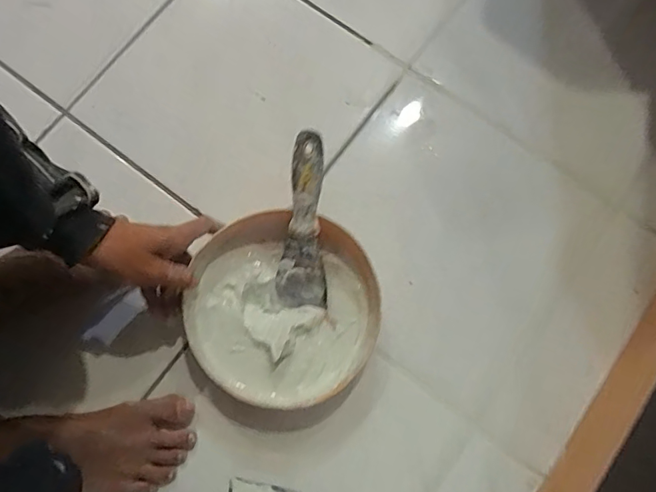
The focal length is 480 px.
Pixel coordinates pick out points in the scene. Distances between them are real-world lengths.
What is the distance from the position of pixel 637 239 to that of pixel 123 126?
622 mm

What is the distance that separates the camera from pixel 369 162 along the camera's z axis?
573 mm

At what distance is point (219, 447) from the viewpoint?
0.506 m

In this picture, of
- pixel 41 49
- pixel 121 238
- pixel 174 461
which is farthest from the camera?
pixel 41 49

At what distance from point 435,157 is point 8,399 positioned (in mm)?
532

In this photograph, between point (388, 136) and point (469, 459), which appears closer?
point (469, 459)

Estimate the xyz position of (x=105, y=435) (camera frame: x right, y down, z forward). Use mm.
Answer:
(-220, 187, 473)

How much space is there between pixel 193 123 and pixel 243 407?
34.4 cm

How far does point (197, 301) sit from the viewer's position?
0.517 meters

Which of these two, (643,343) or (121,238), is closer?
(121,238)

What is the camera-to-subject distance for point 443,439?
0.510 meters

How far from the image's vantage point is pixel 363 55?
1.969ft

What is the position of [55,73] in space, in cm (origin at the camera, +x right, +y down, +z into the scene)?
(-34.3, -21.7, 60.2)

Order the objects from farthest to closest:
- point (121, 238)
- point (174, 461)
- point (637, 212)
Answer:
1. point (637, 212)
2. point (174, 461)
3. point (121, 238)

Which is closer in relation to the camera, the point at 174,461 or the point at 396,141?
the point at 174,461

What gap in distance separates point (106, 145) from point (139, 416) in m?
0.317

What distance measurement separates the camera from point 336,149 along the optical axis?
1.906 feet

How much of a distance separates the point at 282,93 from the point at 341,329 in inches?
11.76

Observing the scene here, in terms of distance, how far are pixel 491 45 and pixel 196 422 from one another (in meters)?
0.571

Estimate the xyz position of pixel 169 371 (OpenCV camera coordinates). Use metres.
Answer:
(-0.175, 0.137, 0.526)

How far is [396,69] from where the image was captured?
1.943ft

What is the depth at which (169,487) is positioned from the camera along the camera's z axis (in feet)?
1.625

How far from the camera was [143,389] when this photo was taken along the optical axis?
529 millimetres
